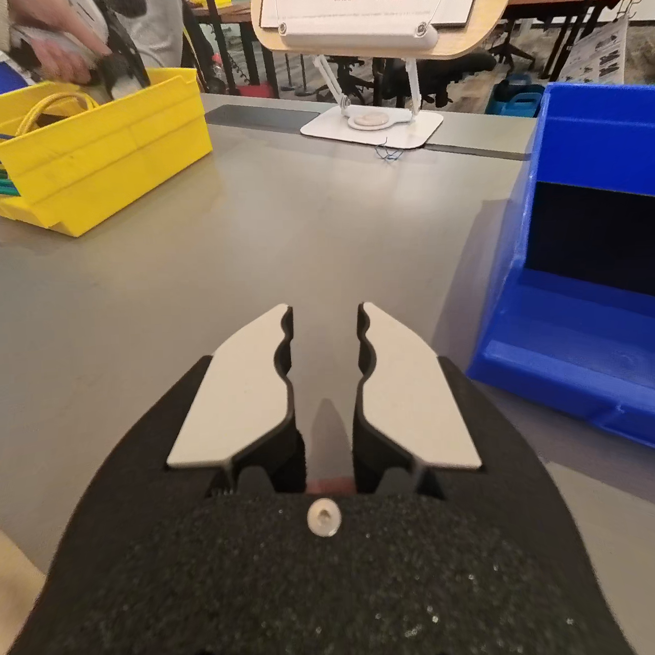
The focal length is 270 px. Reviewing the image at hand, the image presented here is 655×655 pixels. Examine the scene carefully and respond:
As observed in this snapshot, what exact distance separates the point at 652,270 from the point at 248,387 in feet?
0.996

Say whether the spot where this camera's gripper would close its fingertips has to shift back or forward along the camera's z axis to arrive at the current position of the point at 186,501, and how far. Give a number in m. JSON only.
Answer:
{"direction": "back", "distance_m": 0.089}

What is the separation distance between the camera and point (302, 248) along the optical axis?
0.297 meters

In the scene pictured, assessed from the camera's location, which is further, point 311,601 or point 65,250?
point 65,250

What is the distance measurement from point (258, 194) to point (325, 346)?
0.877ft

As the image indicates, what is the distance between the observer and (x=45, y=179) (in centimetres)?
28.5

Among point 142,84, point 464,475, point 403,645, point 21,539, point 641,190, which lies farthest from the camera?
point 142,84

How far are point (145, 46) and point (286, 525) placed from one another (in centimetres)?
138.1

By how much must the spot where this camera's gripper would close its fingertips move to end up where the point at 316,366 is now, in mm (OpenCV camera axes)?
(-8, 39, 64)

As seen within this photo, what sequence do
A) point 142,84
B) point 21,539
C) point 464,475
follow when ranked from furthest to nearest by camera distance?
point 142,84
point 21,539
point 464,475

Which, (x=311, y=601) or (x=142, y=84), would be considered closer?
(x=311, y=601)

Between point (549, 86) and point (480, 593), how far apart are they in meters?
0.387

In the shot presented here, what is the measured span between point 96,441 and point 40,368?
0.316 feet

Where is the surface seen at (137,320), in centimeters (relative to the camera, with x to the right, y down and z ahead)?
(-17.2, -0.7, 24.8)

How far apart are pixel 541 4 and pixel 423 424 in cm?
242.6

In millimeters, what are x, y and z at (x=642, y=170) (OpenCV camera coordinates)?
(303, -151, 264)

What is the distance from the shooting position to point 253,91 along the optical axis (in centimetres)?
225.3

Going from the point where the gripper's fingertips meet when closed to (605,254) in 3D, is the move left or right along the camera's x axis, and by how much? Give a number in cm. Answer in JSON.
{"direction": "right", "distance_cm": 21.7}

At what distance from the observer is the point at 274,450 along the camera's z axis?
70 mm

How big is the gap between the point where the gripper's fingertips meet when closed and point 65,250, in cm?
36.3

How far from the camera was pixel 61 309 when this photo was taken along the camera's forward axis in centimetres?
26.2

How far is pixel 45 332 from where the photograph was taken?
0.805 feet

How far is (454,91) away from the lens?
2.750 m

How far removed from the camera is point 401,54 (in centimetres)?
34.2

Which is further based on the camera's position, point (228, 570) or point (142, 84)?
point (142, 84)

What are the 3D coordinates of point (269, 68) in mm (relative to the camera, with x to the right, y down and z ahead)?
(-503, -2243, 2379)

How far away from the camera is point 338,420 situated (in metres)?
0.182
